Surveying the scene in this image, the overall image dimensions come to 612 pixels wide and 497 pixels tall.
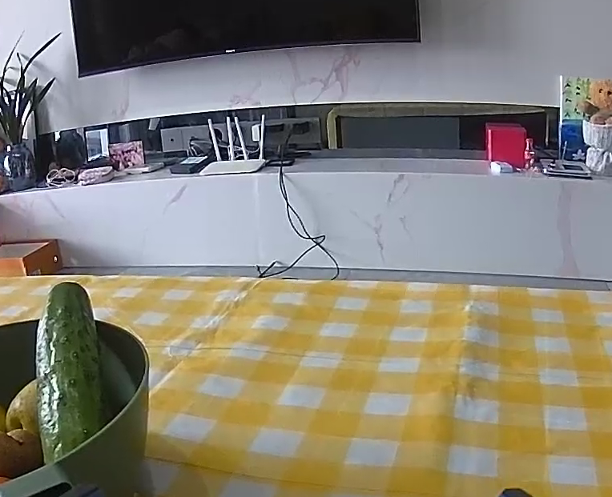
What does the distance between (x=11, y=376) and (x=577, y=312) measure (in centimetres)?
49.3

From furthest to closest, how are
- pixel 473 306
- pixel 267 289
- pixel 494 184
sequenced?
pixel 494 184 > pixel 267 289 > pixel 473 306

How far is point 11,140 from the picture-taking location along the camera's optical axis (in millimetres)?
2164

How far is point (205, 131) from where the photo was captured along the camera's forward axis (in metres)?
2.139

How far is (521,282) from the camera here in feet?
5.679

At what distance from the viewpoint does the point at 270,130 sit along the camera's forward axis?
2.066 meters

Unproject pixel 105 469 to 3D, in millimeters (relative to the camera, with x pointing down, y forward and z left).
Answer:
(103, 261, 96)

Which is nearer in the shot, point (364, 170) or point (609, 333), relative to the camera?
point (609, 333)

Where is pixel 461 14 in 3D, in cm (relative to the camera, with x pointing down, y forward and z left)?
(-77.1, 180.4, -49.5)

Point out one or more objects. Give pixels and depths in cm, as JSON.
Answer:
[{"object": "yellow checked tablecloth", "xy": [471, 387], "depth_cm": 42.0}, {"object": "teddy bear", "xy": [607, 102], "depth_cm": 168.6}, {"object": "long white media console", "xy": [352, 210], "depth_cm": 182.9}]

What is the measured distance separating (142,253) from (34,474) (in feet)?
6.155

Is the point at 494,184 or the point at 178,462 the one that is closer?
the point at 178,462

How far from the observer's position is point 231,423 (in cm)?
39.9

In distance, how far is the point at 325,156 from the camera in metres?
2.005

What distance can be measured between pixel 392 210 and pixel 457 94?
0.471 m

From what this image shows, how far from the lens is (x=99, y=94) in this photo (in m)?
2.200

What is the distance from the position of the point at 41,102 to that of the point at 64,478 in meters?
2.386

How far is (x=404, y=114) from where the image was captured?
1972 mm
